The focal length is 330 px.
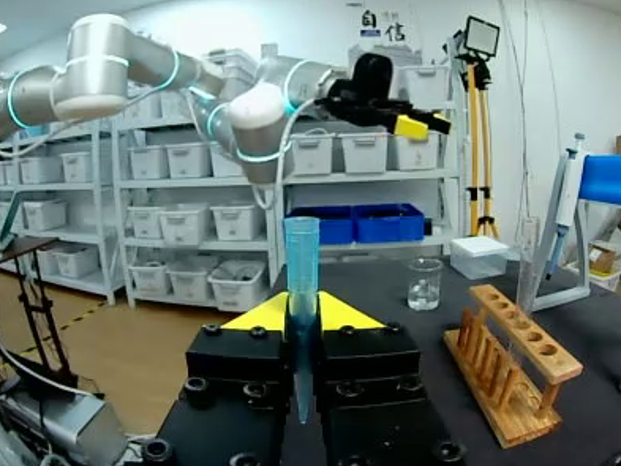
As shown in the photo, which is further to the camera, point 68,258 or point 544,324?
point 68,258

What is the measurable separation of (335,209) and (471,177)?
1.015m

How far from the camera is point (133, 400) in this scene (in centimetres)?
126.9

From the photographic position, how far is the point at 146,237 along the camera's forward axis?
7.213ft

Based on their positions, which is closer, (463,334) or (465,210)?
(463,334)

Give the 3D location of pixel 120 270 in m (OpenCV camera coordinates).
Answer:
(-1.566, 0.374, 2.460)

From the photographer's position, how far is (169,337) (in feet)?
6.202

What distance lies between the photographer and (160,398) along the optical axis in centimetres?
131.9

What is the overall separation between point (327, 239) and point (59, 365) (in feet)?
5.820

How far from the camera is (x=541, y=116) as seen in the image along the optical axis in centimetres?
226.3

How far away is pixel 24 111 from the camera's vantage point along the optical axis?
1.297ft

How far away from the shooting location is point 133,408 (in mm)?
1214

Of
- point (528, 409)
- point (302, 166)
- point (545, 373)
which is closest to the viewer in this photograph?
point (545, 373)

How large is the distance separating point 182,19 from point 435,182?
2.576 meters

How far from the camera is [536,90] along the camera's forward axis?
7.289 ft

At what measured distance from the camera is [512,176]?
2.382 meters

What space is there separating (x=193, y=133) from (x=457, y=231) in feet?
6.846

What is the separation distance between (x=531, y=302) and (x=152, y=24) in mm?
3301

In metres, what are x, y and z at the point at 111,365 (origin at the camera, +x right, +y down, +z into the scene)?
(-1.073, 0.784, 1.504)

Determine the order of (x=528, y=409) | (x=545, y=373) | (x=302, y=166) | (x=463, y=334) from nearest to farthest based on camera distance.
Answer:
(x=545, y=373) < (x=528, y=409) < (x=463, y=334) < (x=302, y=166)

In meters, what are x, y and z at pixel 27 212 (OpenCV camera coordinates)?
(-2.612, -0.048, 2.271)

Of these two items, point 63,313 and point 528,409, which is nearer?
point 528,409

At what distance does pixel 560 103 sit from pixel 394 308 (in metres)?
2.926
